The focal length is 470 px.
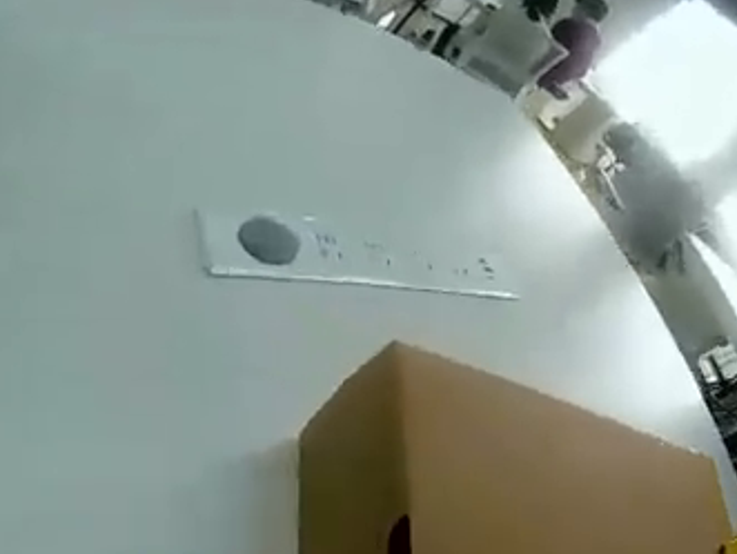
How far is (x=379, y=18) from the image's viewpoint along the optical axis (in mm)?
3766

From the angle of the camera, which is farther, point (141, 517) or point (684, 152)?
point (684, 152)

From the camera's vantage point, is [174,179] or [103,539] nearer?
[103,539]

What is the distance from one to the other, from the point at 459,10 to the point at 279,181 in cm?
391.6

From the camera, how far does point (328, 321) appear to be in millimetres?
280

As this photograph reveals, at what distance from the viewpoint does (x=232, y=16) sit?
50.1cm

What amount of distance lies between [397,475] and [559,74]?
11.204 ft

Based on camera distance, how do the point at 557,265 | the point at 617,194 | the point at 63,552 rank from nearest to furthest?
the point at 63,552
the point at 557,265
the point at 617,194

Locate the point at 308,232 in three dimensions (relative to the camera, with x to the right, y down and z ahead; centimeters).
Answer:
(-4.1, -3.1, 32.1)

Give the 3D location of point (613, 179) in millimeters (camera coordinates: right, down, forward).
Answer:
(1278, -587, 2267)

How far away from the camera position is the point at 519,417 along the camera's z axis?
165mm

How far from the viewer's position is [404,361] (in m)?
0.154

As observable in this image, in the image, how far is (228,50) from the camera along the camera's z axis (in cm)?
43.4

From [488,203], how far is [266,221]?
297 millimetres

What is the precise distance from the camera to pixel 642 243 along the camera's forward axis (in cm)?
213.2

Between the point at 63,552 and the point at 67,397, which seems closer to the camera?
the point at 63,552

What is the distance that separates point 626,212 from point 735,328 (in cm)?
80.7

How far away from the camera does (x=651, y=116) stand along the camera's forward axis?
3.974 meters

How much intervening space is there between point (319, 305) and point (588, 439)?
171 millimetres

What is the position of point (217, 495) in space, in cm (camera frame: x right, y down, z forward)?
(-6.8, 8.8, 17.8)

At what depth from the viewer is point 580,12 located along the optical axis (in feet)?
9.044

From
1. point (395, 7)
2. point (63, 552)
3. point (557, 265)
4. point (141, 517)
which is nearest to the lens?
point (63, 552)

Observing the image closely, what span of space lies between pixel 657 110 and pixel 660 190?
252.3 centimetres
